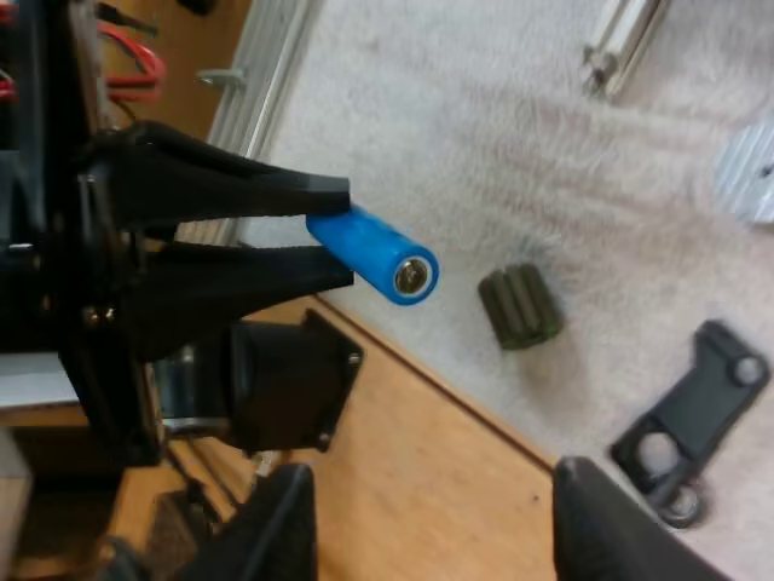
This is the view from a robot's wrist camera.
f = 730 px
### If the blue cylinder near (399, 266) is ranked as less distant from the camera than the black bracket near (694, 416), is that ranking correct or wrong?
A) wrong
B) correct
B

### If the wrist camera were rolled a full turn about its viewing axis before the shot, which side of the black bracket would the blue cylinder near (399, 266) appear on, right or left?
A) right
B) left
B

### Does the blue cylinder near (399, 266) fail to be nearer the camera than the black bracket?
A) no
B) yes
A

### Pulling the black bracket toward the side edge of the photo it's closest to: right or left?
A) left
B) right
B

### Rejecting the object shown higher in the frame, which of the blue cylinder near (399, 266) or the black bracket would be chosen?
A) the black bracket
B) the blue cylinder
A

